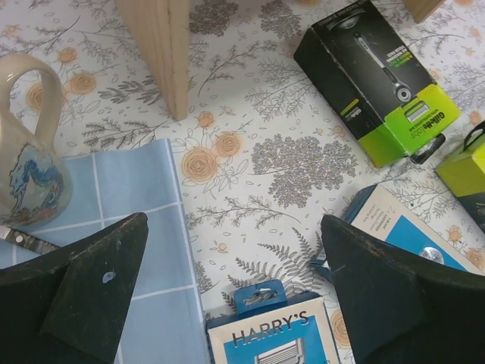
Prompt: how far forward along the gripper's pointing direction is the blue tiled cloth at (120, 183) relative to the finger tips
(Unit: centimetres) Number only.
Response: 11.6

Prompt: Please say distance from gripper finger tip until the cream mug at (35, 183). (Unit: centimetres) Number only.
Response: 17.1

Prompt: You're trying to reach the blue tiled cloth. Move left or right?
Response: left

